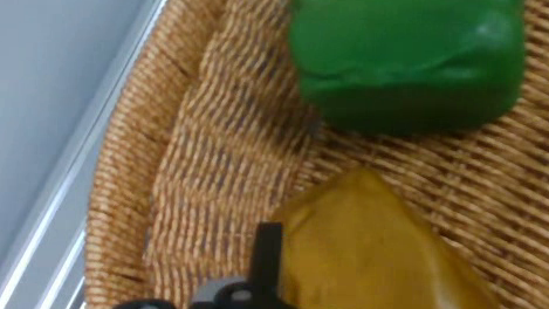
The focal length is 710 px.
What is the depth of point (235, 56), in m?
0.30
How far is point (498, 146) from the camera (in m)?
0.26
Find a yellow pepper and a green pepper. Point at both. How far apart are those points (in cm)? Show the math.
Yellow pepper: pixel (383, 275), depth ≈ 22.3 cm
Green pepper: pixel (405, 23), depth ≈ 22.9 cm
Offset across the image ≈ 8.1 cm
Depth offset = 22.9 − 22.3 = 0.6 cm
Distance = √(offset across the image² + depth offset²) = √(8.1² + 0.6²) = 8.1 cm
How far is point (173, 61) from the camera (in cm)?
28.9
